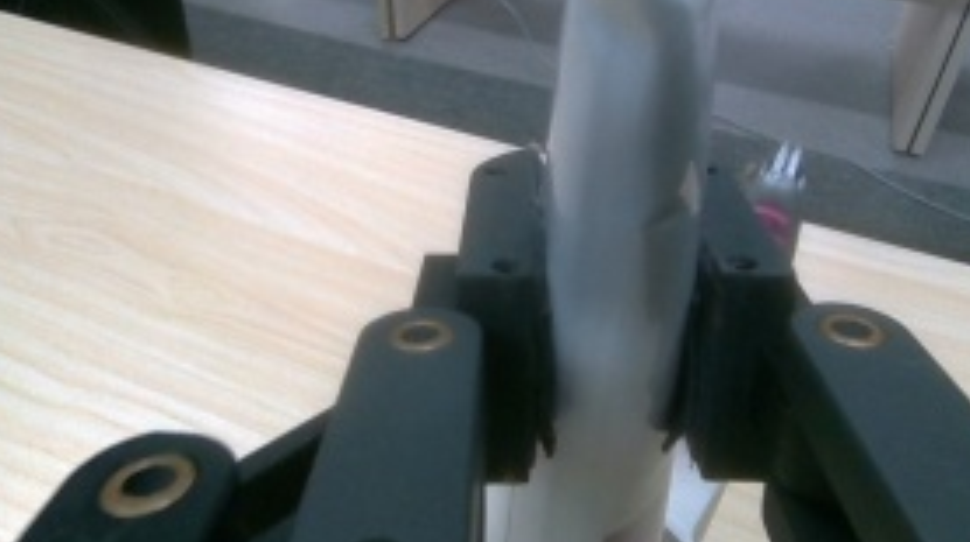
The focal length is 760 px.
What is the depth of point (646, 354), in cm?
7.9
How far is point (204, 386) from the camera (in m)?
0.312
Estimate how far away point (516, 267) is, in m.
0.079
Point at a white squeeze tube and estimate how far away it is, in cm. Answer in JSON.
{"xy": [579, 519], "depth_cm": 8.8}
